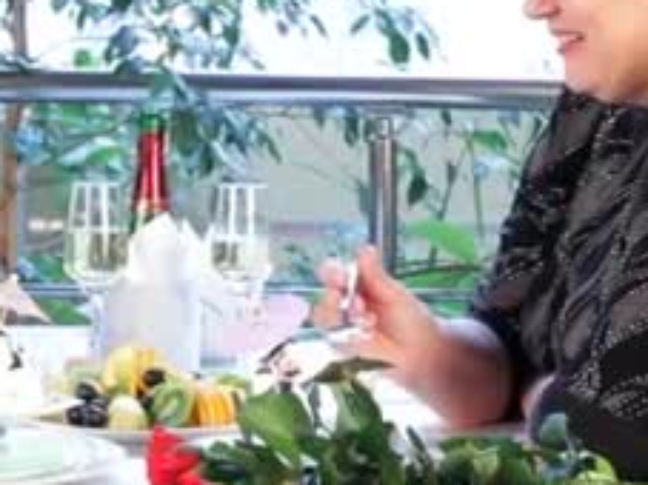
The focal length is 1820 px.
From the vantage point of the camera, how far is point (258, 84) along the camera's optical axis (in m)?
2.89

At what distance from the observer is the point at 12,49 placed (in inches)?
137

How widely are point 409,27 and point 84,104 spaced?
27.7 inches

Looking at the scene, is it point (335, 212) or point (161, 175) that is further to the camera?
point (335, 212)

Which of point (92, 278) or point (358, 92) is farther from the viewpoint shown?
point (358, 92)

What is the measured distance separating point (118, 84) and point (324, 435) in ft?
5.92

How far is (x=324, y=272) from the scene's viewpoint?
1688 millimetres

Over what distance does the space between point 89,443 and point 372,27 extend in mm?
1989

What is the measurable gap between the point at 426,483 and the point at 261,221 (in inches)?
23.6

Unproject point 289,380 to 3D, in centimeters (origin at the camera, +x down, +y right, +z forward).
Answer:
(12, -3, 161)

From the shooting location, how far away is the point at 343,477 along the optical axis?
1.11 meters

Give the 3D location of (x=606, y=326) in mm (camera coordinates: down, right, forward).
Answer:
(71, 239, 1540)

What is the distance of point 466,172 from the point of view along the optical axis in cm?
346

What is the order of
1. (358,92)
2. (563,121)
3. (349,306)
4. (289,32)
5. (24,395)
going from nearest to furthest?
(24,395), (349,306), (563,121), (358,92), (289,32)

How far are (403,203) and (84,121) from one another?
687mm

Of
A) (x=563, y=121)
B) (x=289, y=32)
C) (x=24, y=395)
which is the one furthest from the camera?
(x=289, y=32)

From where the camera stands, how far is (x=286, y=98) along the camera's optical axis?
2.87 metres

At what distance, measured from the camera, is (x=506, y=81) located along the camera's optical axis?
2.85m

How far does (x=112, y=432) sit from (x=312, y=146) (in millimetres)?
1995

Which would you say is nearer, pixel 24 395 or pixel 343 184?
pixel 24 395

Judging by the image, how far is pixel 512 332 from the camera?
74.9 inches

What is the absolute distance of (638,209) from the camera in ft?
5.31

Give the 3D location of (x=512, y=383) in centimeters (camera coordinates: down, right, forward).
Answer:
(14, 19, 180)
